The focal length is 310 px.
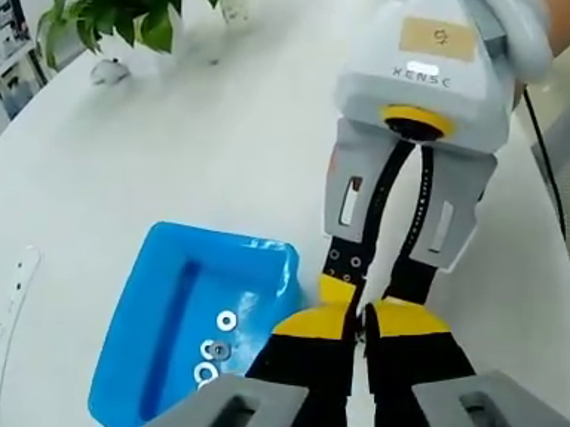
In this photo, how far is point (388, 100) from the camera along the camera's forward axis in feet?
0.32

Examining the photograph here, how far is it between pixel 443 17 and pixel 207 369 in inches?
10.05

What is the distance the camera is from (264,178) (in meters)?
0.32

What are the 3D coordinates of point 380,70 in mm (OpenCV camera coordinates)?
(30, -46, 90)

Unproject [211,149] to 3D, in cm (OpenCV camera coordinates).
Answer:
(-9.0, -7.4, 36.4)

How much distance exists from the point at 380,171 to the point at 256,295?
0.477 ft

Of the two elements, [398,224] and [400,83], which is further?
[398,224]

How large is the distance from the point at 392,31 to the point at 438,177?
79 mm

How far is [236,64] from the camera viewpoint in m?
0.50

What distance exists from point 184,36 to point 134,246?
585 mm

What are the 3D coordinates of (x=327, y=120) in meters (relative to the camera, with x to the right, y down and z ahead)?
(0.049, -0.110, 0.359)

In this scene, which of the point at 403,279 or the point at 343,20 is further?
the point at 343,20

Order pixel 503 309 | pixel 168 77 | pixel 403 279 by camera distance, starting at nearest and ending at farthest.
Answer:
pixel 403 279 → pixel 503 309 → pixel 168 77

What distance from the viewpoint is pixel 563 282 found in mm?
182

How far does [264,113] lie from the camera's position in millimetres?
390

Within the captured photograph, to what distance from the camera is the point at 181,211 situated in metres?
0.31

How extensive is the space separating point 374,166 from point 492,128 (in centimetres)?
7.0

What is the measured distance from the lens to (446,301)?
0.685 feet

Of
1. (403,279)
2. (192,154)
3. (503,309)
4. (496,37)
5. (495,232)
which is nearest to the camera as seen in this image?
(496,37)

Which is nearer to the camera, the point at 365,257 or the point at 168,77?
the point at 365,257

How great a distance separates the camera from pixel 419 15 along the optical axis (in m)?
0.09

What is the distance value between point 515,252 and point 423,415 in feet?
0.77

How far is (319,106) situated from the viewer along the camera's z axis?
381 mm
